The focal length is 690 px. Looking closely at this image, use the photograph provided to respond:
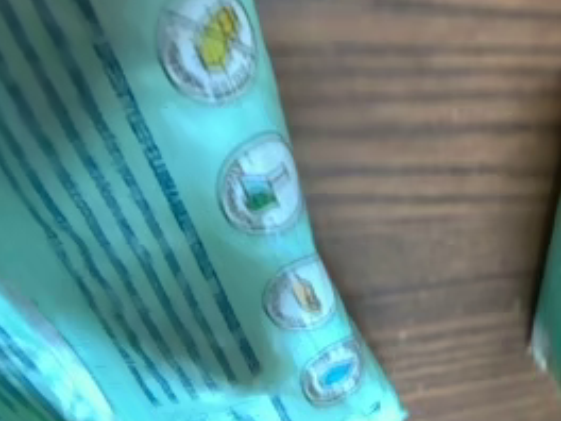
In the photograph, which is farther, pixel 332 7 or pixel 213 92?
pixel 332 7

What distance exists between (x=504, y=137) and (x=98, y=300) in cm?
7.9

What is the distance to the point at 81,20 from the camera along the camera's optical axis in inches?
2.82

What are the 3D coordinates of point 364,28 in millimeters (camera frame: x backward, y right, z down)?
(-109, 14, -29)

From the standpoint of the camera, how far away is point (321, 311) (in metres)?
0.100

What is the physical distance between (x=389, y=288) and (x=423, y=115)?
1.47 inches

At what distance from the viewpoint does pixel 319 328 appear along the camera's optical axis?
0.329 feet

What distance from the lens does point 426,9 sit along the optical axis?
11.0 cm

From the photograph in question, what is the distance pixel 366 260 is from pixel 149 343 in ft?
0.170

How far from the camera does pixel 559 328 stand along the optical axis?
14.1 centimetres

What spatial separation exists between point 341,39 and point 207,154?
0.038m

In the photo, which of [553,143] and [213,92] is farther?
[553,143]

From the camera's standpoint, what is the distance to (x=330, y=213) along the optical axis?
0.125m

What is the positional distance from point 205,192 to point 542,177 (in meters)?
0.079

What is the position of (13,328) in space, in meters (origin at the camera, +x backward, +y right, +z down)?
(-0.090, -0.033, 0.015)

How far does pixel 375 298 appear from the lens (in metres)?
0.138

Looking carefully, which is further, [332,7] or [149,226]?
[332,7]

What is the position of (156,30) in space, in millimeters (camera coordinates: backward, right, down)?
(-74, -13, -19)

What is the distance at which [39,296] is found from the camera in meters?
0.088

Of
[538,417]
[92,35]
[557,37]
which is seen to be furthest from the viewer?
[538,417]

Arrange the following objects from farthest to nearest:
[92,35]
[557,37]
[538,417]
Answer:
[538,417] → [557,37] → [92,35]

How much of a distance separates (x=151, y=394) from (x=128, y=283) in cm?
2.0

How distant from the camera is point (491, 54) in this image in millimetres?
117
